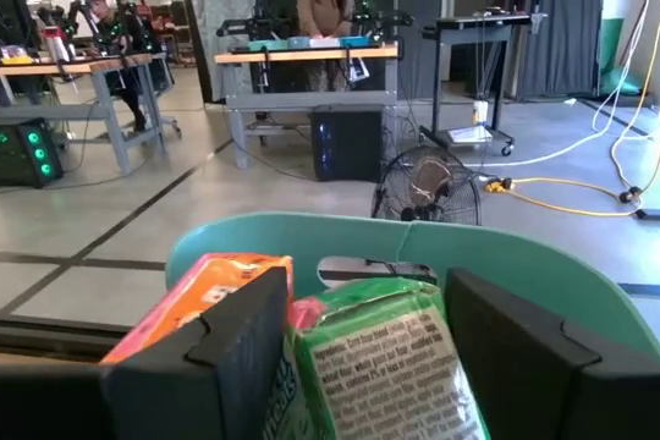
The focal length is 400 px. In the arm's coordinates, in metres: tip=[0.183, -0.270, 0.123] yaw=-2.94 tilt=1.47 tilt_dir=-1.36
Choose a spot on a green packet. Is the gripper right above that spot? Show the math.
Green packet: at (390, 355)
Spot straight below the gripper: (371, 285)
Error right in the image ≈ 0.002 m
Error up in the image ≈ -0.018 m
Image right, in the arm's axes = (cos(yaw), sin(yaw)) = (cos(-2.94), sin(-2.94)) = (-0.980, -0.200)
Image up, in the arm's axes = (-sin(yaw), cos(yaw)) = (0.200, -0.980)
Move = error right · image right + error up · image up = 0.002 · (-0.980, -0.200) + (-0.018) · (0.200, -0.980) = (-0.006, 0.017) m
Target = tip + move = (0.183, -0.270) + (-0.006, 0.017) = (0.177, -0.253) m
Length of the move = √((-0.006)² + 0.017²) = 0.018 m
Lined up (within 0.02 m)? 0.018 < 0.02, so yes
